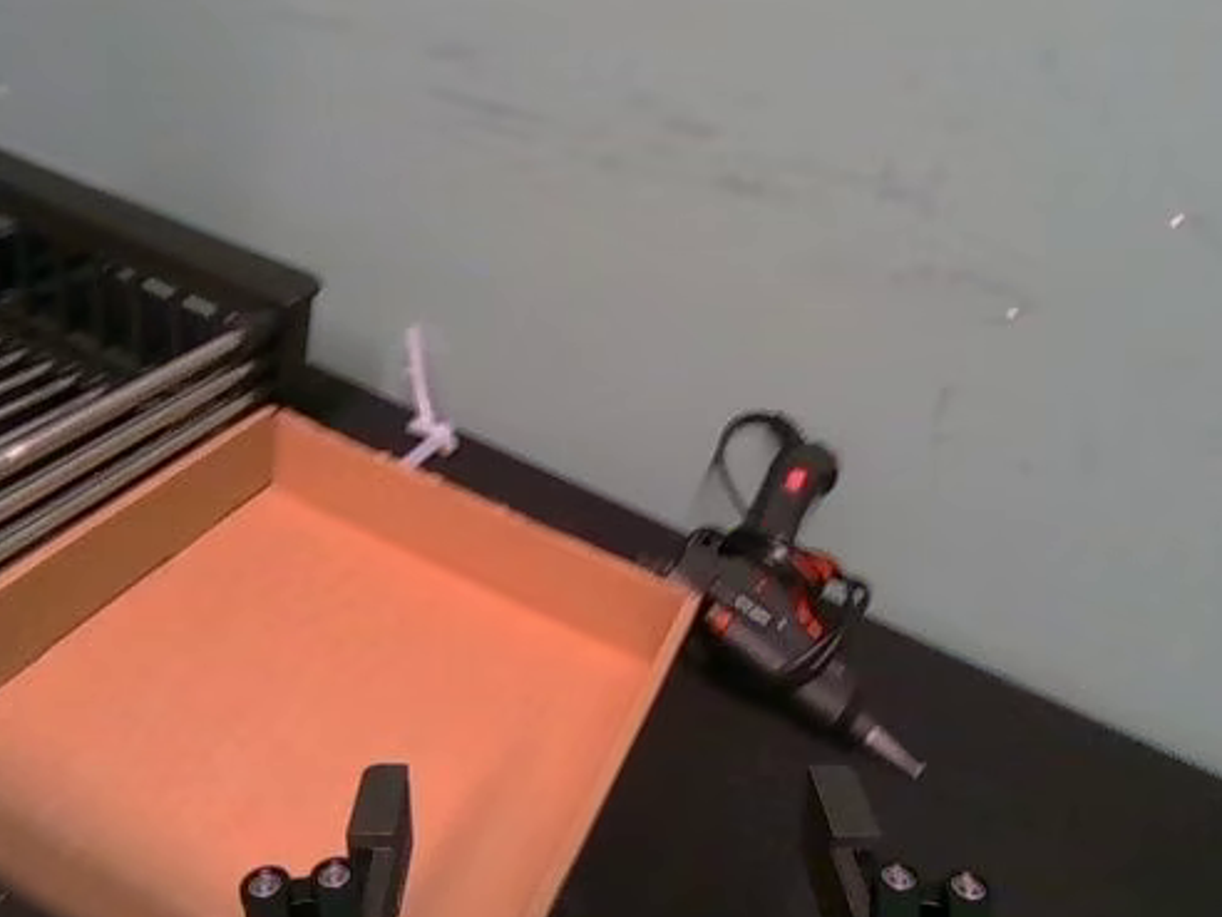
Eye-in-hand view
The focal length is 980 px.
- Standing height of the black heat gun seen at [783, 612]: 3 in.
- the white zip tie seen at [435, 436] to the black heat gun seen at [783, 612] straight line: 8 in.
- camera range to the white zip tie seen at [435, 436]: 19 in.
